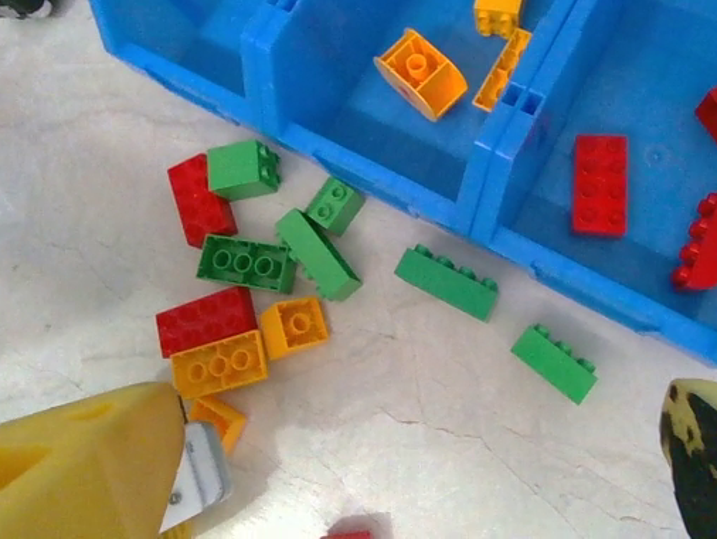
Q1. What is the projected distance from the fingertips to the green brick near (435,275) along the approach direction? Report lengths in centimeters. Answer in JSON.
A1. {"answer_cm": 22.2}

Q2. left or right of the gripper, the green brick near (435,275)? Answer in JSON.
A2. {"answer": "right"}

